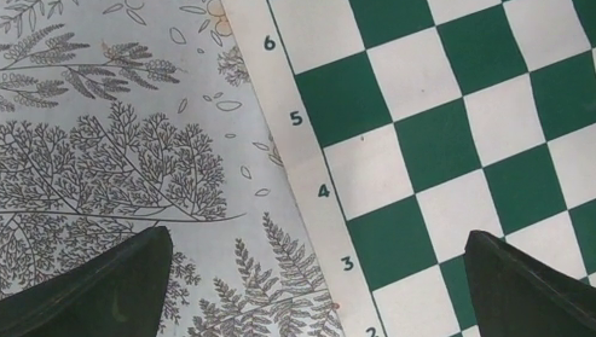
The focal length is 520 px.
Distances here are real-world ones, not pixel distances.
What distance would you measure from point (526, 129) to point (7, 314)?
24.0cm

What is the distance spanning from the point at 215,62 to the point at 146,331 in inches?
5.74

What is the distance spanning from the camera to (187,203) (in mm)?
244

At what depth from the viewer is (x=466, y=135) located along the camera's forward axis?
254 millimetres

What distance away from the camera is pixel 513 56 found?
25.5 centimetres

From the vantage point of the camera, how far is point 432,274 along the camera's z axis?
0.834 ft

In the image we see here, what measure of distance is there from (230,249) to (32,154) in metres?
0.098

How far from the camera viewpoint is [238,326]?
0.248m

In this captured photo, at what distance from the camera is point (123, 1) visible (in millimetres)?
239

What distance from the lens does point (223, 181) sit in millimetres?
245

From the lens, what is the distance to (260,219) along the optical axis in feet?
0.811

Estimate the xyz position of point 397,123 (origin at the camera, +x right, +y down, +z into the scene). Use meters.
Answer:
(0.048, -0.022, 0.251)

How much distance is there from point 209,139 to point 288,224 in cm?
5.4

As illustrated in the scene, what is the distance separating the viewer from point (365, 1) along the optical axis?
248 mm

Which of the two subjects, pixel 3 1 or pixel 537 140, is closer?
pixel 3 1

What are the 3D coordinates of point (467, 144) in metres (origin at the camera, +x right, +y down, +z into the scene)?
(0.084, -0.012, 0.254)

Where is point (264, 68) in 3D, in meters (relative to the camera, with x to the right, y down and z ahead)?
(-0.015, -0.047, 0.245)

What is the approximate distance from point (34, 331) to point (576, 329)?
0.086m

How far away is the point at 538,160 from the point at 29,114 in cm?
24.3

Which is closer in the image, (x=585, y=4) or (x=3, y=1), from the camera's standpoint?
(x=3, y=1)
